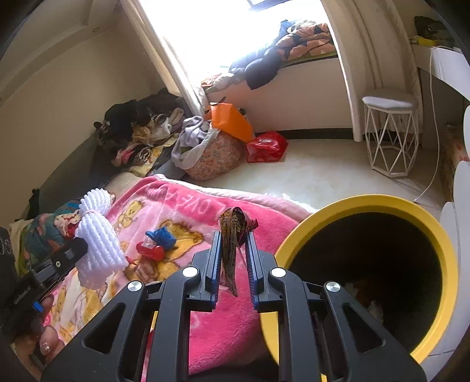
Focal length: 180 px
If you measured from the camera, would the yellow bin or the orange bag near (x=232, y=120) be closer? The yellow bin
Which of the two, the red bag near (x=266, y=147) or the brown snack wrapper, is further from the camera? The red bag
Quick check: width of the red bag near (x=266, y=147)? About 0.352 meters
